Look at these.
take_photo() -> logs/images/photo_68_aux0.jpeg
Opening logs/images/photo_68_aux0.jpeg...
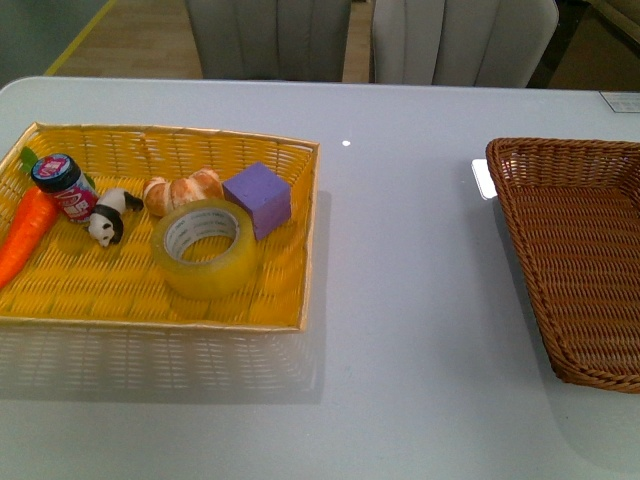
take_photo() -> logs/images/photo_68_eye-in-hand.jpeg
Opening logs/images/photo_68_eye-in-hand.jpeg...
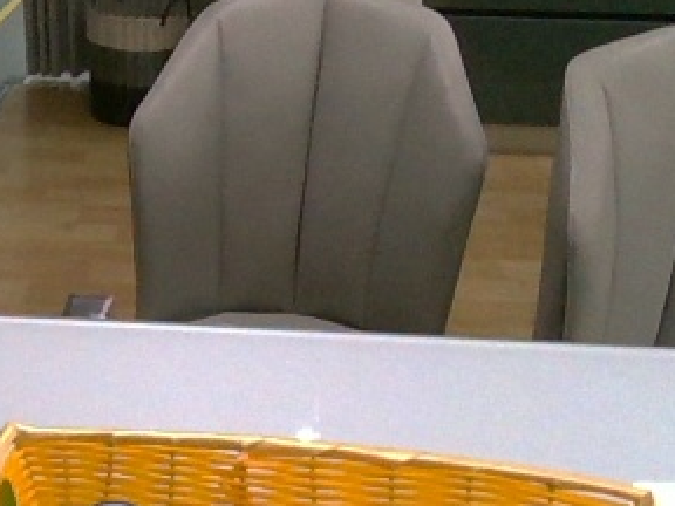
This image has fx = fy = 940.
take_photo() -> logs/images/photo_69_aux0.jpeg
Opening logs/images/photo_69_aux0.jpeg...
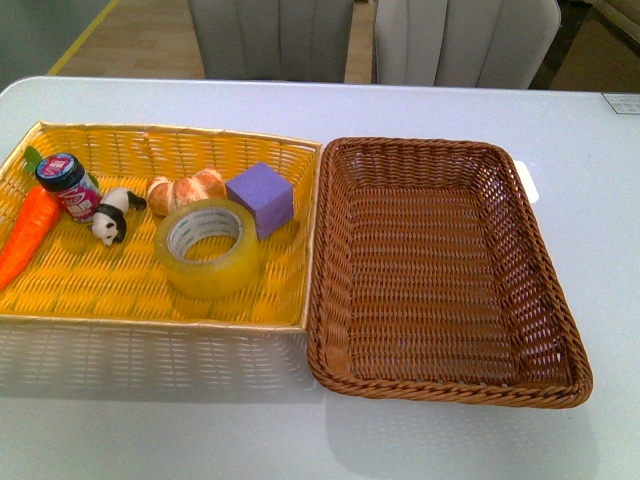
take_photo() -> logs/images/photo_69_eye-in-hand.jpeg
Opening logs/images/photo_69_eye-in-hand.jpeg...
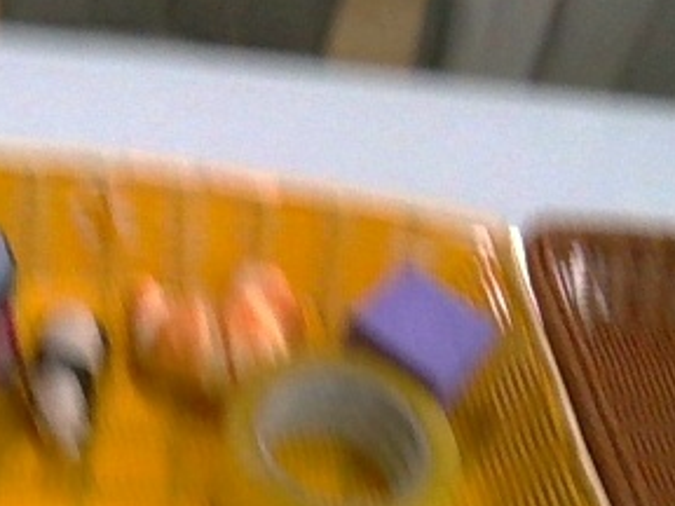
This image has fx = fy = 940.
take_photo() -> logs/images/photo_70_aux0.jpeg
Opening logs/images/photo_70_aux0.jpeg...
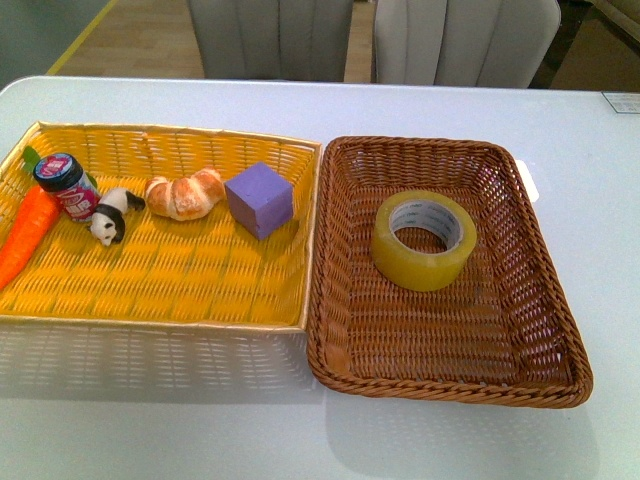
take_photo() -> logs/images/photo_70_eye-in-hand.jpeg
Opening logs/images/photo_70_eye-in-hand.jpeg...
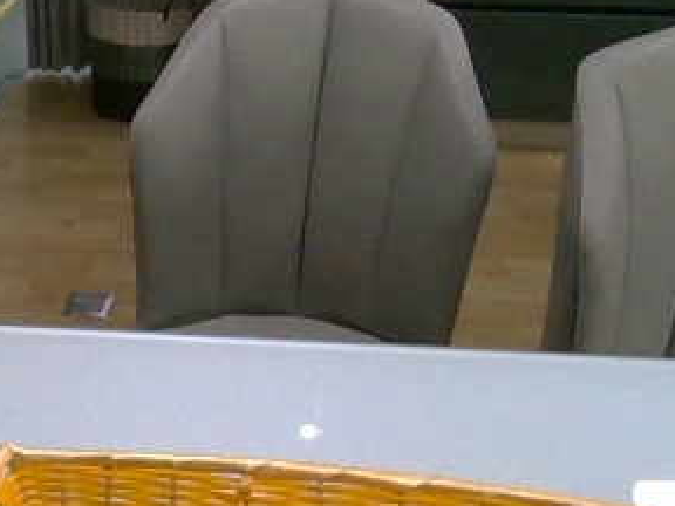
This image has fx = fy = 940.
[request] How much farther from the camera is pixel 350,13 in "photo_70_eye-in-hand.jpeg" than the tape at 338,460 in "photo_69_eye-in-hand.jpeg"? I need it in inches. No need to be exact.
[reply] 23 inches
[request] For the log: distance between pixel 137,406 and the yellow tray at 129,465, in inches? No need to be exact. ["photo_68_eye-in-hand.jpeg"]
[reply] 7 inches
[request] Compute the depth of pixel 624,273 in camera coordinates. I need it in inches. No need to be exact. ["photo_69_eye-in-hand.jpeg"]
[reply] 24 inches
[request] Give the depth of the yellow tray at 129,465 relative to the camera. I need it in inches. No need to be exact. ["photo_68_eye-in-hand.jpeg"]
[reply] 21 inches
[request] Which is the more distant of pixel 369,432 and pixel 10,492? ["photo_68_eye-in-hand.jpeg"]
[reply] pixel 369,432
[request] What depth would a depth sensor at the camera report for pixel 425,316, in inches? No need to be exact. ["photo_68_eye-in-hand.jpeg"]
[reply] 45 inches
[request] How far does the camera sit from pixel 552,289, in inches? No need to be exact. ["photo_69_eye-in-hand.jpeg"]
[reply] 21 inches
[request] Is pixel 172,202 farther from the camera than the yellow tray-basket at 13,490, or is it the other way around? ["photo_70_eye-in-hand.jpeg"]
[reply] pixel 172,202
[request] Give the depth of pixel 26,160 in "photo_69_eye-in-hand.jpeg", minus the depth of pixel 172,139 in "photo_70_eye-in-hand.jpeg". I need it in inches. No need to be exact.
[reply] -21 inches
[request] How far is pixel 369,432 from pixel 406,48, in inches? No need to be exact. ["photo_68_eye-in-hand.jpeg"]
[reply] 21 inches
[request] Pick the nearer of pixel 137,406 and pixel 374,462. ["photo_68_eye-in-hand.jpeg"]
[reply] pixel 374,462
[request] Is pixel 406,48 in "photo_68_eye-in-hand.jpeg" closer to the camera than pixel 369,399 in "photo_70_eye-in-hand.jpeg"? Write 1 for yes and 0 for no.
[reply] 0
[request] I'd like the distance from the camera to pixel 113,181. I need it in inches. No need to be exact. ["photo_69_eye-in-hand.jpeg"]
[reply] 20 inches
